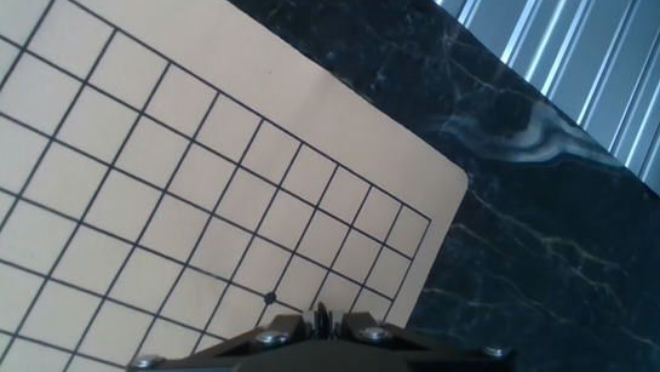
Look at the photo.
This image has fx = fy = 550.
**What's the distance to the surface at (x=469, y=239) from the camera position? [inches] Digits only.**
12.4

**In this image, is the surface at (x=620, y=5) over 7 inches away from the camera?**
yes

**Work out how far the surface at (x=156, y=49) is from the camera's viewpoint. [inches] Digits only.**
8.4

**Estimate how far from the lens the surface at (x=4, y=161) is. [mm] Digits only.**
195

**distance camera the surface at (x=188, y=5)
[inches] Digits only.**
8.6

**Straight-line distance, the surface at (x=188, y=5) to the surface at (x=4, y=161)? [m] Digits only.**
0.089

